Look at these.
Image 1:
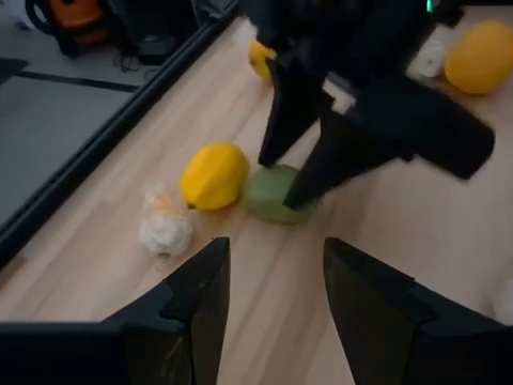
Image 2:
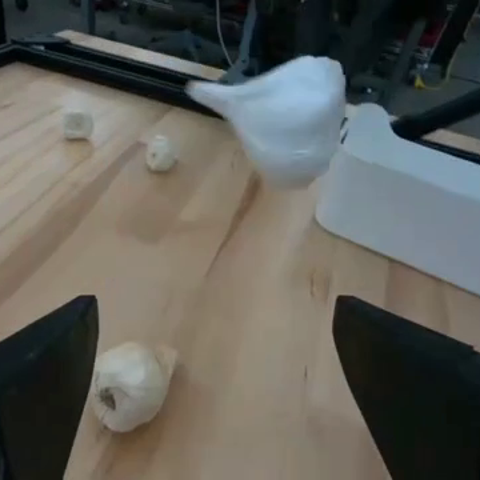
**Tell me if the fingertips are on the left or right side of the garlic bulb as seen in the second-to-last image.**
right

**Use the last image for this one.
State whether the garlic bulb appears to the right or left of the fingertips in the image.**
left

